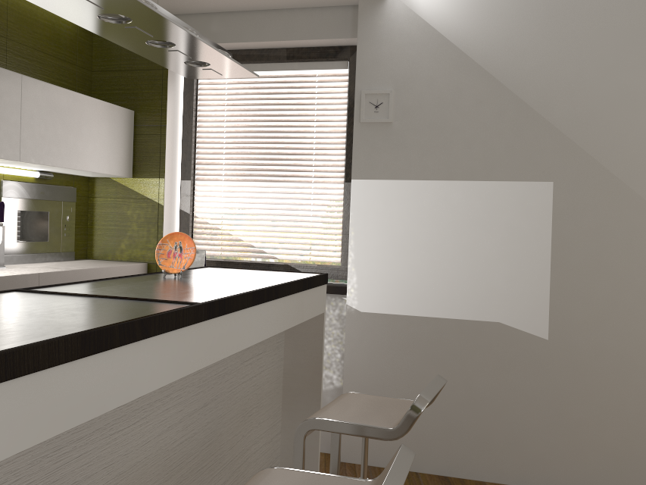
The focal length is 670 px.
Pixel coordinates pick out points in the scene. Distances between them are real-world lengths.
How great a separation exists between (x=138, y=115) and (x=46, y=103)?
0.89 metres

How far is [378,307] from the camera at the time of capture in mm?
3840

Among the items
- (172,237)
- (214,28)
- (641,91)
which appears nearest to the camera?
(172,237)

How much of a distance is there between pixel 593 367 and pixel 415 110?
1674 mm

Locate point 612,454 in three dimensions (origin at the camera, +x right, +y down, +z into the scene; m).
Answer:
(1.51, 1.11, 3.54)

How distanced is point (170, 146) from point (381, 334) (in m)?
1.83

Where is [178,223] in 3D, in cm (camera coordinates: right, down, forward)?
(-97, -13, 450)

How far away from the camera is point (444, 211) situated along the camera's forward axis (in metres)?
3.74

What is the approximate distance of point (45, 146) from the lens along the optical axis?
3.49m

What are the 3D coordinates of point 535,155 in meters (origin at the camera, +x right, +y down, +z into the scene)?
(1.13, -0.46, 3.61)

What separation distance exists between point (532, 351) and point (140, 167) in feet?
8.67

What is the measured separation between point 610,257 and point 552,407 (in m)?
0.85

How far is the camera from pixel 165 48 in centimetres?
239

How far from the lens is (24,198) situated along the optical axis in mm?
3815

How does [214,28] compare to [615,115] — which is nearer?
[615,115]

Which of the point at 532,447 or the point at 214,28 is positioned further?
the point at 214,28

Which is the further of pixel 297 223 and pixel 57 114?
pixel 297 223

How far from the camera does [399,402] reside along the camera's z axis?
245cm

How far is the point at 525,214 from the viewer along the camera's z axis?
3627 mm

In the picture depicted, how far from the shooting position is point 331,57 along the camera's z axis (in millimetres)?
4158

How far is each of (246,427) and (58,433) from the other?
1.68 meters

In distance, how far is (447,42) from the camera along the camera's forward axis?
3717 mm

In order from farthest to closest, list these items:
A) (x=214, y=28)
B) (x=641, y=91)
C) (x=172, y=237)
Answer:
(x=214, y=28) → (x=641, y=91) → (x=172, y=237)
